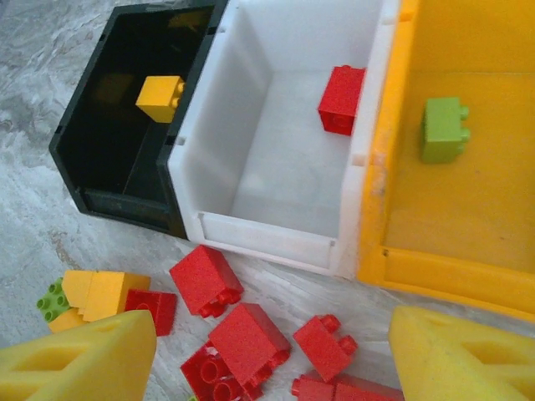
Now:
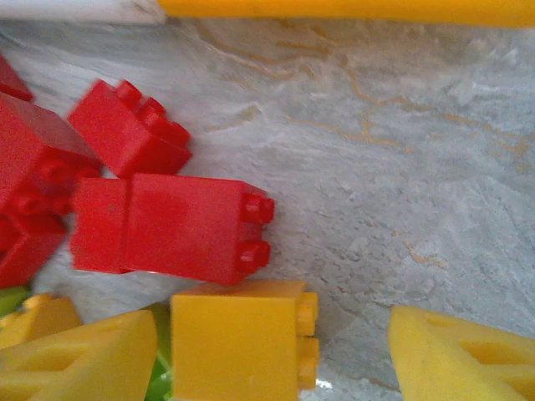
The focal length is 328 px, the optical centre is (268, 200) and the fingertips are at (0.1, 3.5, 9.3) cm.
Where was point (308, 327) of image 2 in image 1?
out of view
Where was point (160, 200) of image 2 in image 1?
out of view
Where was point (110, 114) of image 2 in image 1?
[322, 339]
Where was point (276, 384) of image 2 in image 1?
out of view
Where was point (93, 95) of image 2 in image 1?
[310, 324]
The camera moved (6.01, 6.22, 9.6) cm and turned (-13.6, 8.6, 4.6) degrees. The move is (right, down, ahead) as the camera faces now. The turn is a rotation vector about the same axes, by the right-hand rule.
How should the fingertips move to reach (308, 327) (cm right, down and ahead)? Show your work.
Match in image 1: out of view, so can't triangulate
Depth by eye: about 9.5 cm
Right of the camera = (x - centre x) * depth / focal length = (308 - 268) * 9.5 / 328 = 1.2 cm
Down from the camera = (y - centre y) * depth / focal length = (327 - 200) * 9.5 / 328 = 3.7 cm
Offset = (right, down, depth) - fingertips = (1.2, 3.7, 9.5) - (0.1, 3.5, 9.3) = (1.1, 0.2, 0.2) cm
Is that point where the fingertips would close? yes
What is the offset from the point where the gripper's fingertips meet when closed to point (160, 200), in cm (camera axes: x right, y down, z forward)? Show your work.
Match in image 1: out of view, so can't triangulate
Depth by eye: about 10.4 cm
Right of the camera = (x - centre x) * depth / focal length = (160 - 268) * 10.4 / 328 = -3.4 cm
Down from the camera = (y - centre y) * depth / focal length = (200 - 200) * 10.4 / 328 = 0.0 cm
Offset = (right, down, depth) - fingertips = (-3.4, 0.0, 10.4) - (0.1, 3.5, 9.3) = (-3.5, -3.5, 1.1) cm
Is that point where the fingertips would close? no
